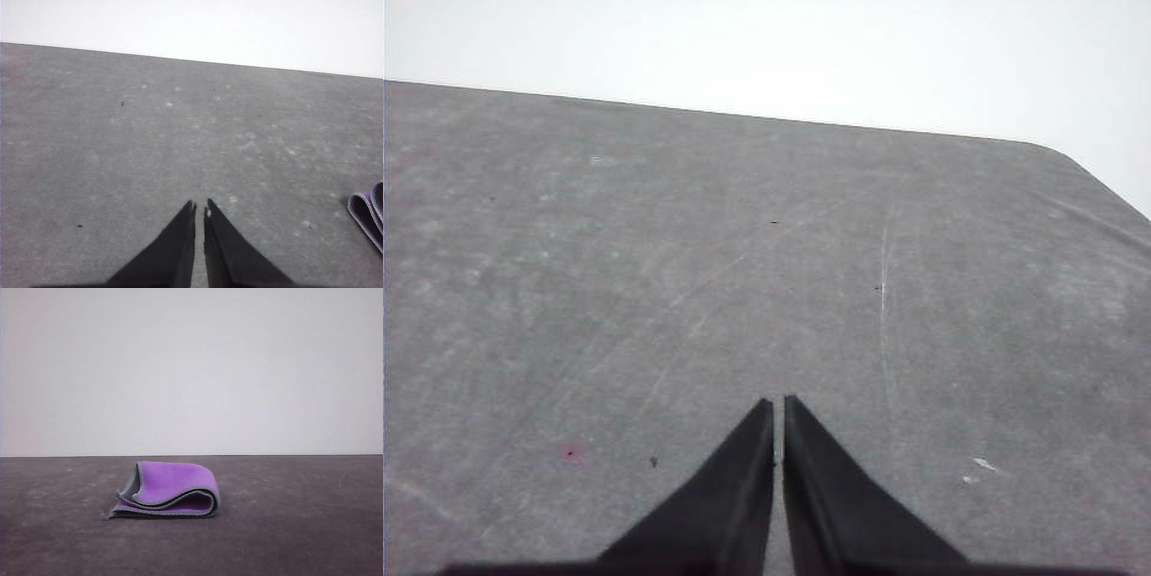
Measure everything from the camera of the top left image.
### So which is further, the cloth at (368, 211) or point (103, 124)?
point (103, 124)

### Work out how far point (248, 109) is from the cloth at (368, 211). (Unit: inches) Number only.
10.4

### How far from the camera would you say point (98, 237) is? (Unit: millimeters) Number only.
236

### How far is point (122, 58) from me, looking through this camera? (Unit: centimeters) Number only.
65.1

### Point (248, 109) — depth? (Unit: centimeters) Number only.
50.3

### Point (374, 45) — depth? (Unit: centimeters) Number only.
73.7

